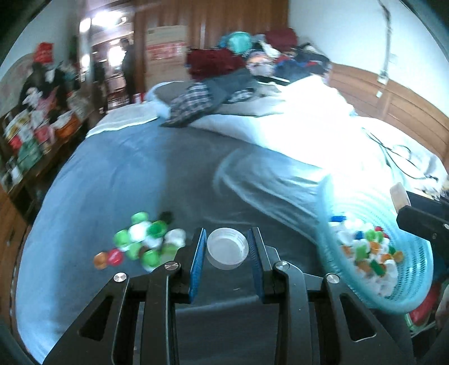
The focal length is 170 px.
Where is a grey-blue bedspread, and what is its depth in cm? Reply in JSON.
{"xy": [112, 174], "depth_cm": 42.6}
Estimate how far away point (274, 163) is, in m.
0.53
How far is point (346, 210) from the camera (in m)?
0.35
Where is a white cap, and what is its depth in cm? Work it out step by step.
Location: (227, 248)
Edges: (227, 227), (227, 270)
Apparent size = 270 − 227 = 43 px
Real size ≈ 3.2 cm
Depth = focal length × real size ÷ apparent size = 170 × 3.2 ÷ 43 = 12.7 cm
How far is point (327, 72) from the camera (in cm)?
117.6
